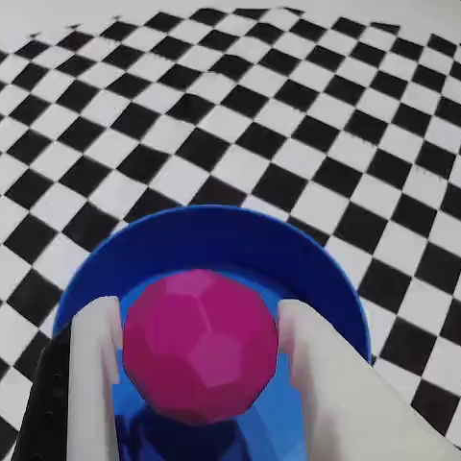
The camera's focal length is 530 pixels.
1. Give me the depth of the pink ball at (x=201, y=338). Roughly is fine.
I'd say 11 cm.
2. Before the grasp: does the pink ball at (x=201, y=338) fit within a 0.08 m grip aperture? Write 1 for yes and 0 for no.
1
